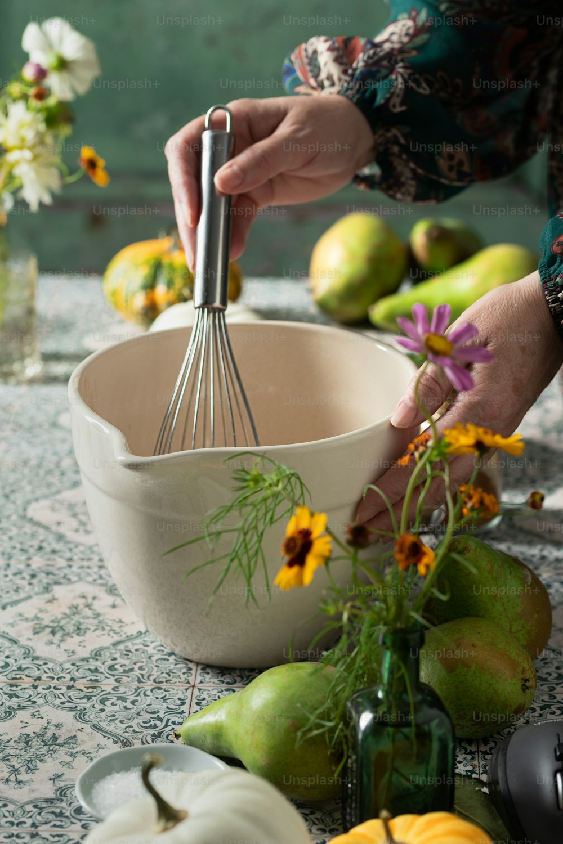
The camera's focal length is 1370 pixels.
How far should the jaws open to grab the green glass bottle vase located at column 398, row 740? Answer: Side to side, the width of the green glass bottle vase located at column 398, row 740 is about 6 centimeters.
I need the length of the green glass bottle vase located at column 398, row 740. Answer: Physically, the green glass bottle vase located at column 398, row 740 is about 11 centimeters in length.
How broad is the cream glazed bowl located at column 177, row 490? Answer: Measured across, the cream glazed bowl located at column 177, row 490 comes to 24 centimeters.
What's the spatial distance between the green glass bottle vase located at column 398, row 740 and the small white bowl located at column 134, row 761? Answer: The Euclidean distance from the green glass bottle vase located at column 398, row 740 to the small white bowl located at column 134, row 761 measures 18 centimeters.
